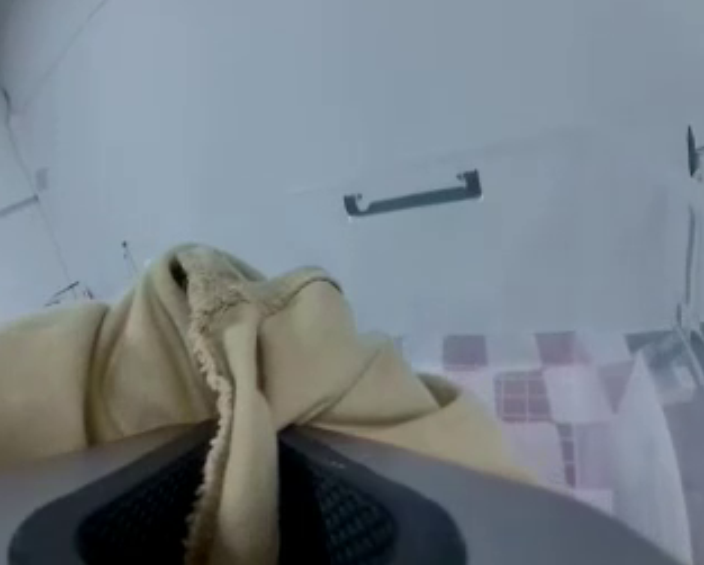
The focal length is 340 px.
Input: What's the z-distance of the surface at (289, 43) from the camera, in centimeters? Just the number.
Output: 103.6
Input: Depth of the surface at (156, 212) from the viewer, in centimeters? Just the number.
Output: 163.5
Input: Which is nearer in depth, the surface at (163, 341) or the surface at (82, 257)?
Output: surface at (163, 341)
Input: camera to the surface at (343, 46) distance pls
Report lengths in centimeters. Just the number.
Output: 100.7
Input: I'm trying to tell which is farther from the camera, the surface at (5, 86) or the surface at (239, 32).
Output: surface at (5, 86)
